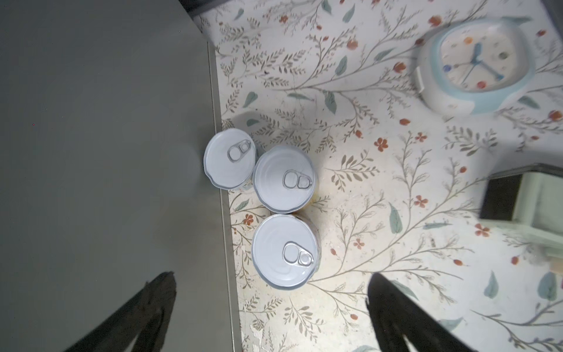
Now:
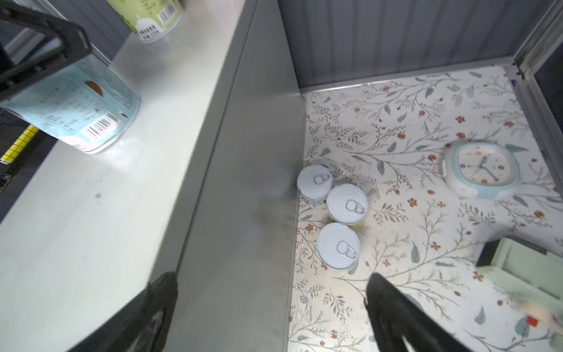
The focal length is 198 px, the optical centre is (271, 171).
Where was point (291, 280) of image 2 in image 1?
[235, 302]
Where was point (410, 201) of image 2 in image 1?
[378, 143]
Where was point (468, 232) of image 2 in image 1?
[462, 169]
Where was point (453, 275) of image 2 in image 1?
[449, 237]
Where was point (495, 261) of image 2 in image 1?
[518, 214]
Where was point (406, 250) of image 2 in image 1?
[382, 217]
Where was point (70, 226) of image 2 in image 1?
out of view
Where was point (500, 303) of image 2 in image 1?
[515, 260]
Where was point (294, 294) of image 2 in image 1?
[244, 320]
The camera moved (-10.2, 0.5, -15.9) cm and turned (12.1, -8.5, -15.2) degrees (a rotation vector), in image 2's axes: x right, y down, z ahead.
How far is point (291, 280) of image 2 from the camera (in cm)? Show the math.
Same point in image 1: (235, 302)
Lens distortion: small, but non-square pixels can throw off triangulation
Depth: about 39.9 cm
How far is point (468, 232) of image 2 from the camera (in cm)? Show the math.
Same point in image 1: (462, 169)
Lens distortion: small
With the camera's turn undone = (462, 169) rotated by (-12.1, 8.5, 15.2) degrees = (528, 282)
Shift in x = 528 - 468 = 60 px
Pixels from centre = 528 - 271 = 257 px
Depth = (focal length * move right - pixels from centre * move ahead) / shift = (198 * (-10.2) - 257 * (-15.9)) / 60 = (-2019.6 - (-4086.3)) / 60 = 2066.7 / 60 = 34.4 cm
